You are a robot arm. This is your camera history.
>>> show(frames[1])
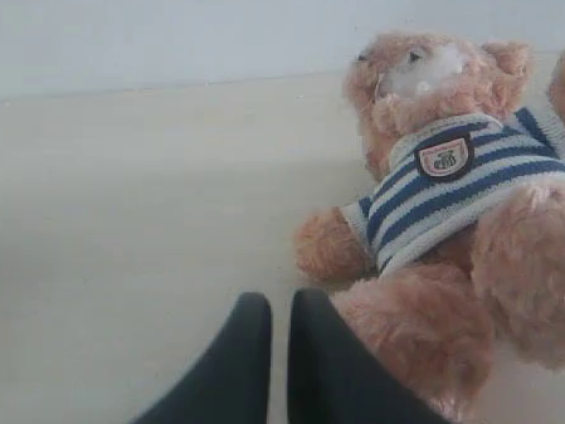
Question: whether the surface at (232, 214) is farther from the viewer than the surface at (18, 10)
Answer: No.

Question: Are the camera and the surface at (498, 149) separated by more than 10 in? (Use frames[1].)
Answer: Yes.

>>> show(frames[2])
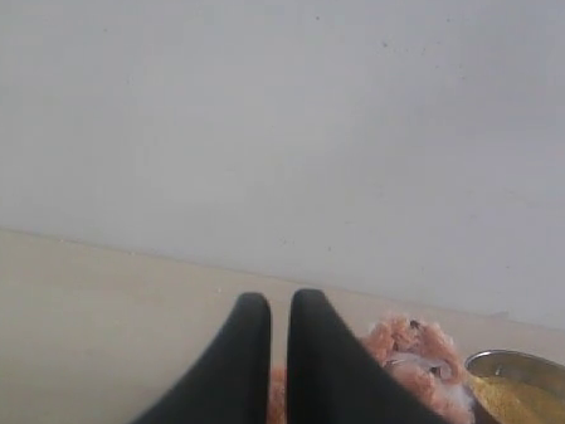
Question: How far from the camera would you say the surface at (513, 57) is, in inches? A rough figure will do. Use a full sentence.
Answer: The range from the camera to the surface at (513, 57) is 25 in.

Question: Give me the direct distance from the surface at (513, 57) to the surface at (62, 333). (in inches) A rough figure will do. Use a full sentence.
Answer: Going straight from the surface at (513, 57) to the surface at (62, 333) covers 20 in.

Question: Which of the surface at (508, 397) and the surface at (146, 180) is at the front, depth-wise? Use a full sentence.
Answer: Between the surface at (146, 180) and the surface at (508, 397), the nearer to the camera turns out to be the surface at (508, 397).

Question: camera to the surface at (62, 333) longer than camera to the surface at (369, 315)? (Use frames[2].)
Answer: No.

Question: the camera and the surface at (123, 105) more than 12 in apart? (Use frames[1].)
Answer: Yes.

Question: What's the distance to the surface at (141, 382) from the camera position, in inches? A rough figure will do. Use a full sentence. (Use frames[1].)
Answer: Along the camera's viewing axis, the surface at (141, 382) is 14 in out.

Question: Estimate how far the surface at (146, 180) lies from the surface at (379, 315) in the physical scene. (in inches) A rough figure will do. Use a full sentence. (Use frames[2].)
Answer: The distance from the surface at (379, 315) to the surface at (146, 180) is 12 in.

